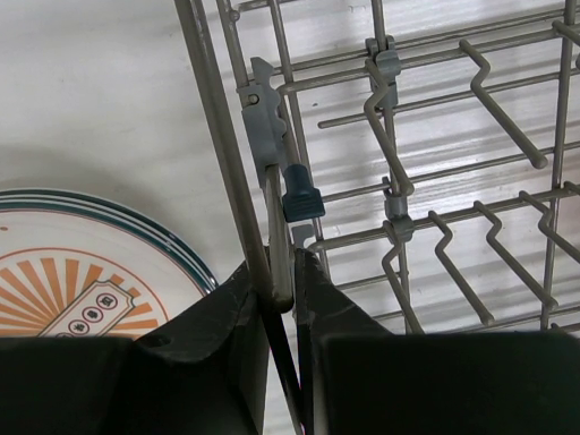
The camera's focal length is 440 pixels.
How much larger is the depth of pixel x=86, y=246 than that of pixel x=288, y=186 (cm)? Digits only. 10.8
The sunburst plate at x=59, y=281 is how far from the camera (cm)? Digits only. 26.1
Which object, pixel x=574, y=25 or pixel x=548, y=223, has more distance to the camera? pixel x=548, y=223
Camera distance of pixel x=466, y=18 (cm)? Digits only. 22.0
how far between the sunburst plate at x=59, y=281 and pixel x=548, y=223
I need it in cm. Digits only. 30.6
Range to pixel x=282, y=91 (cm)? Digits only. 22.5
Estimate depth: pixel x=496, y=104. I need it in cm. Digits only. 23.9
